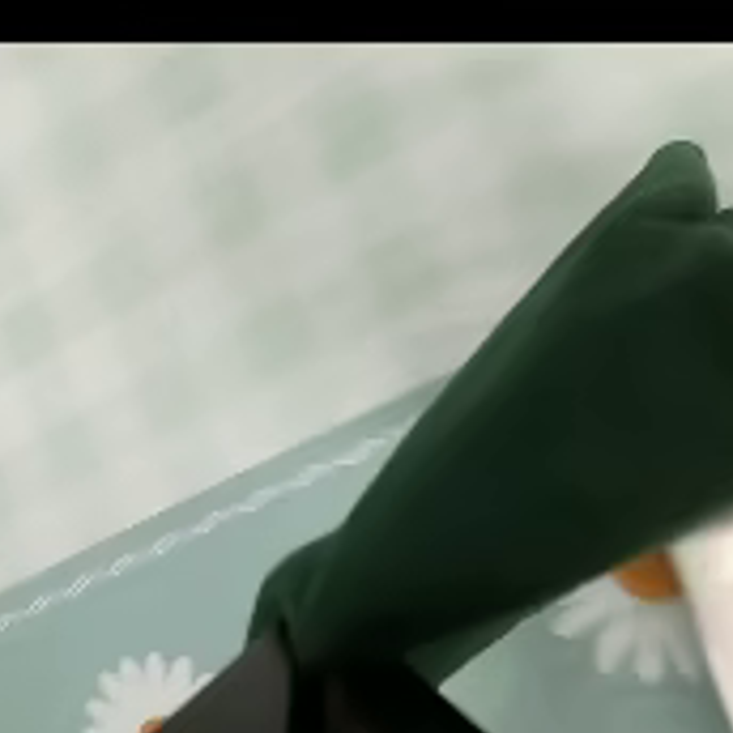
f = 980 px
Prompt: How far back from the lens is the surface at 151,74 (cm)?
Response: 59.4 cm

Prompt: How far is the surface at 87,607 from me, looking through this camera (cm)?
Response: 61.9 cm

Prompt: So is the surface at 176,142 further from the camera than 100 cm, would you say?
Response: no

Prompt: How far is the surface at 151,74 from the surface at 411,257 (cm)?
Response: 19.8 cm

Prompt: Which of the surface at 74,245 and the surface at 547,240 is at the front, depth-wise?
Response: the surface at 547,240

